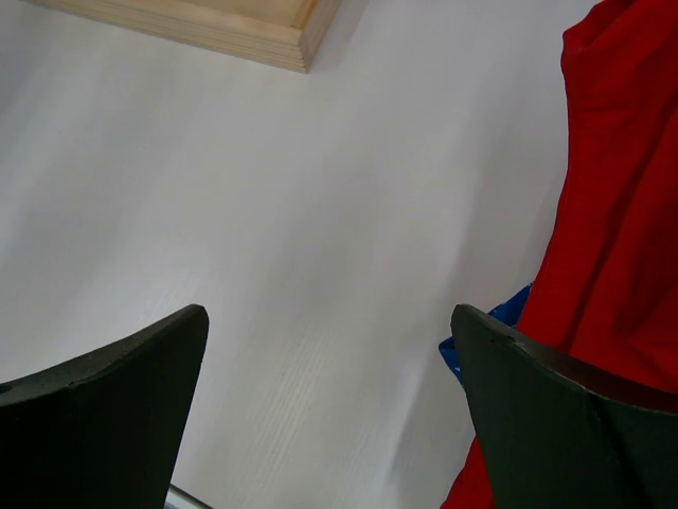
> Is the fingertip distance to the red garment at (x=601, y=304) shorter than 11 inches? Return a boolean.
true
